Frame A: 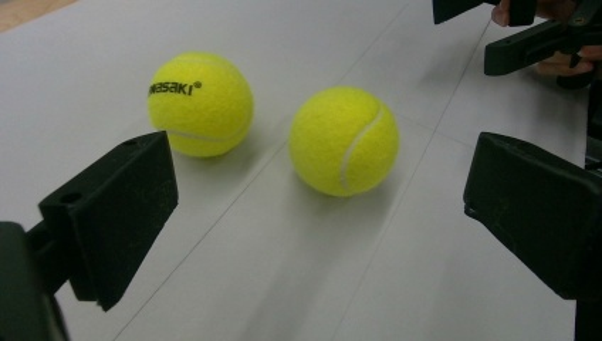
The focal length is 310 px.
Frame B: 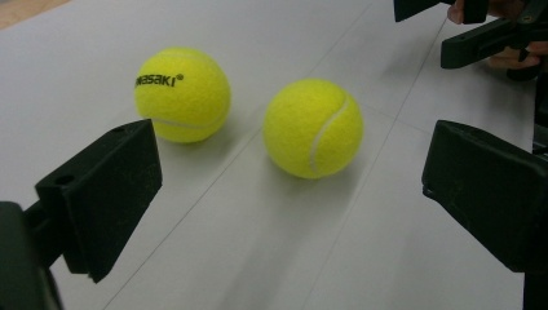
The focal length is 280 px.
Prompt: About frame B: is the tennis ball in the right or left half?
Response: left

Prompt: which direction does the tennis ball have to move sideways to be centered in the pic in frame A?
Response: right

